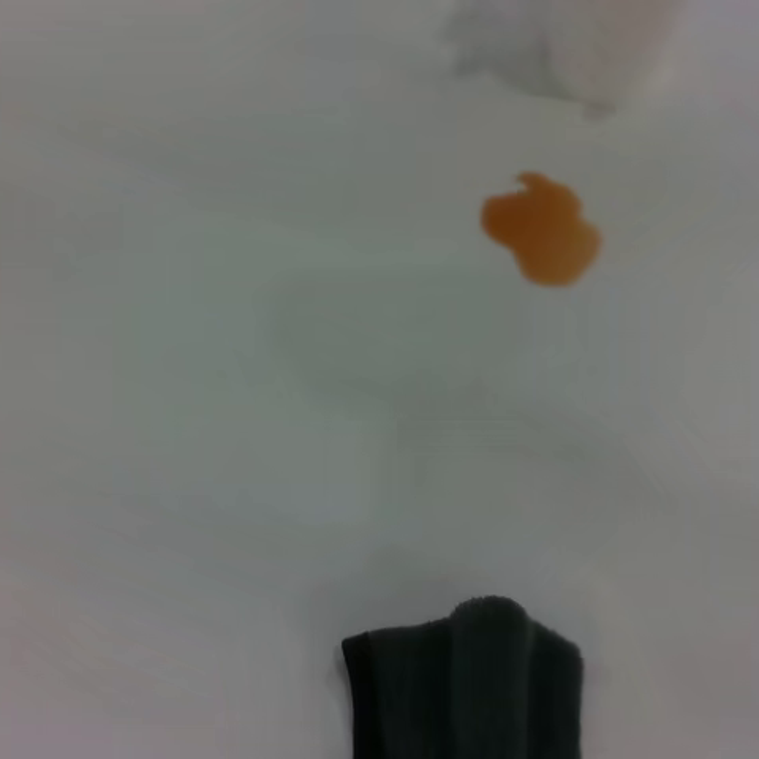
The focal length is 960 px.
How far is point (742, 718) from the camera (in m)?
0.297
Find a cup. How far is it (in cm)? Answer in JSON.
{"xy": [568, 40], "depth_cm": 43.9}
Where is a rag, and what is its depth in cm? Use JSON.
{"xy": [465, 688], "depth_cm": 29.0}
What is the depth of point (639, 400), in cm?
36.4
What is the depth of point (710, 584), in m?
0.322
